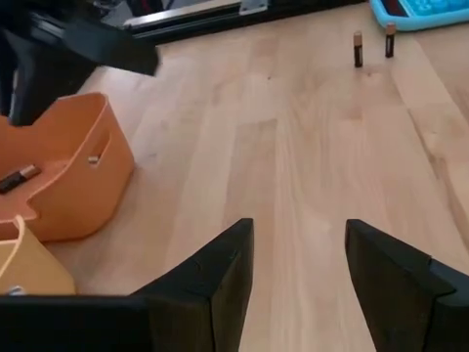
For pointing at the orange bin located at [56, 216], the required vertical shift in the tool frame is down.
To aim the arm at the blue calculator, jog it 175 millimetres right and 119 millimetres up.
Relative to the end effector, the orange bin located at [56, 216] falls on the left.
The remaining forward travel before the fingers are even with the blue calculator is 374 millimetres.
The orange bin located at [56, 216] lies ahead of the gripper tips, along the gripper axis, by 141 millimetres.
